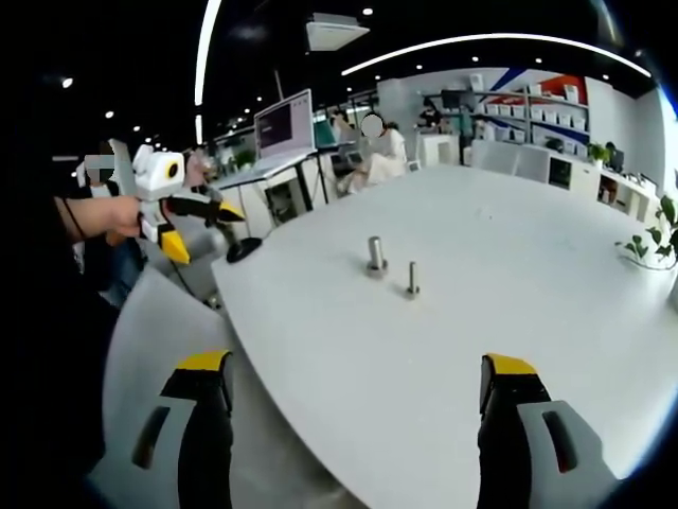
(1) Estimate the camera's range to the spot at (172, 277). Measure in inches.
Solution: 45.0 in
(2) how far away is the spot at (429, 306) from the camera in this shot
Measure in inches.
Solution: 11.6 in
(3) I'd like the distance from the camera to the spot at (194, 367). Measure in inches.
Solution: 2.7 in
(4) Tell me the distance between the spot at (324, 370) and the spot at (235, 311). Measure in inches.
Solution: 8.2 in
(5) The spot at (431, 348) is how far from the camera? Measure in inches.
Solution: 9.4 in
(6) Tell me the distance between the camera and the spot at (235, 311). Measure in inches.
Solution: 14.0 in
